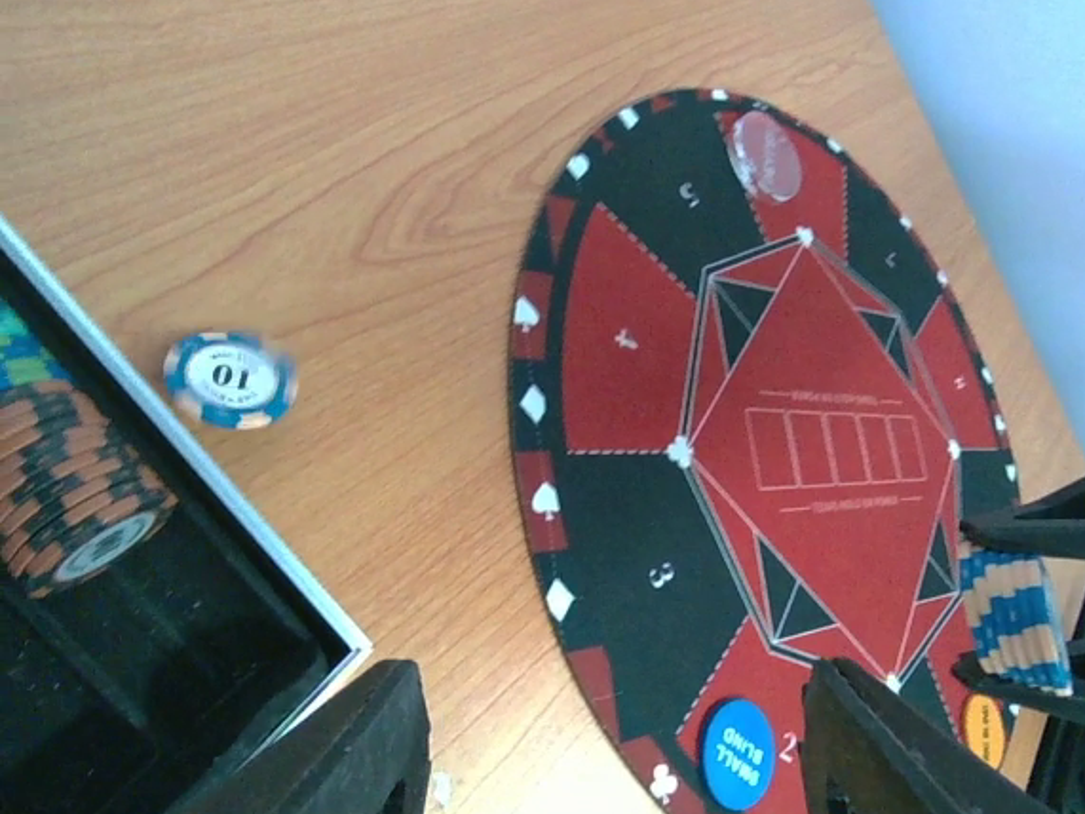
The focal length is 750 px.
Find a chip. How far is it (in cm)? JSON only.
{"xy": [225, 379], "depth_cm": 24.1}
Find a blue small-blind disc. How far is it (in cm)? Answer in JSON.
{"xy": [742, 746], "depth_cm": 34.9}
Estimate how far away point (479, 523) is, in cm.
29.6
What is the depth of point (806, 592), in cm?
40.9
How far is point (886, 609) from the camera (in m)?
0.454
